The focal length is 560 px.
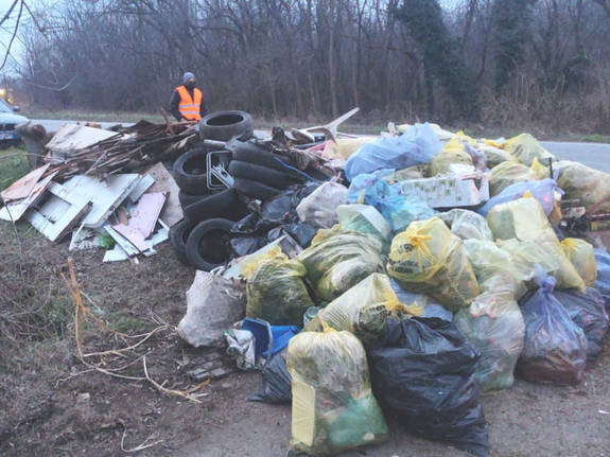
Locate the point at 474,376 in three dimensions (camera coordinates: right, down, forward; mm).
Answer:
(879, 769, 2906)

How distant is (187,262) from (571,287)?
3.54 meters

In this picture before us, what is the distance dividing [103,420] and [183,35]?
81.0 feet

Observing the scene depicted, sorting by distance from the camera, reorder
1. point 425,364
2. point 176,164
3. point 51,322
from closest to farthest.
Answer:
1. point 425,364
2. point 51,322
3. point 176,164

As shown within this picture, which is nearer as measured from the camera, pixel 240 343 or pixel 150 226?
pixel 240 343

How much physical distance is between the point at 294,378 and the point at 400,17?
58.2 ft

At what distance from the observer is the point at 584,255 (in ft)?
12.8

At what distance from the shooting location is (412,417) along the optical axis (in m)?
2.73

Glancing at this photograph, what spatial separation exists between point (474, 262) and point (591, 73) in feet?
51.6

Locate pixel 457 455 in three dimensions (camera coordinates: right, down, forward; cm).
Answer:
(72, 108, 266)

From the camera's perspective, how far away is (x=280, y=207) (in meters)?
5.28

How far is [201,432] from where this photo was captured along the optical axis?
2984mm

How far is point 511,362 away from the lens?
10.4 ft

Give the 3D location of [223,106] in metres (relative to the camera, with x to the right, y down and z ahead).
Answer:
(-3.32, -4.95, 22.63)

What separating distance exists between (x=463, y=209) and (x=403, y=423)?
2219 mm

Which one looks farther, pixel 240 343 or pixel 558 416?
pixel 240 343

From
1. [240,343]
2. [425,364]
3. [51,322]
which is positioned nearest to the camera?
[425,364]

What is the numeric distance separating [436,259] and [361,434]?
42.3 inches

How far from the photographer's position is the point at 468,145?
5.71 metres

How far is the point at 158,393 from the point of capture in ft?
11.1

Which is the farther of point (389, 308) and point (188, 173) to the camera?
point (188, 173)

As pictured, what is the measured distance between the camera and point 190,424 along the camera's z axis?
3047 mm

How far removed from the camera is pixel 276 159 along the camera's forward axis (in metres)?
5.68
